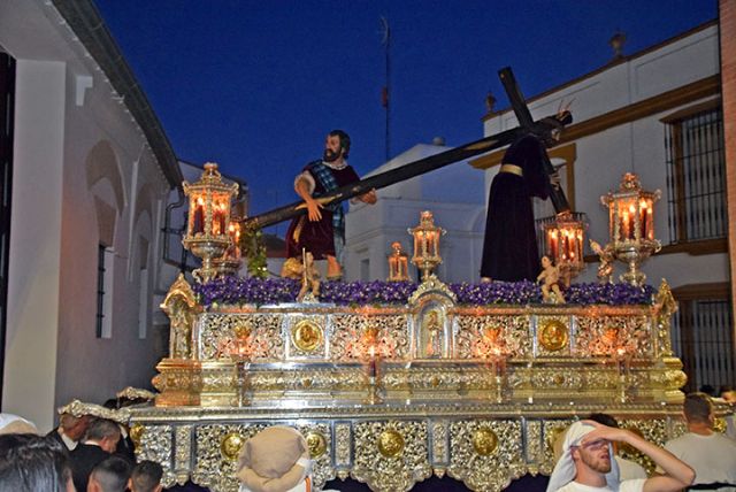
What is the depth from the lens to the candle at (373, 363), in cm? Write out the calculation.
Edges: (375, 343), (372, 378)
True size across the view ≈ 38.2 cm
Size in pixels = √((375 − 372)² + (378 − 343)²) = 35 px
Focal length ≈ 800 px
Depth = focal length × true size ÷ size in pixels = 800 × 38.2 ÷ 35 = 873.1 cm
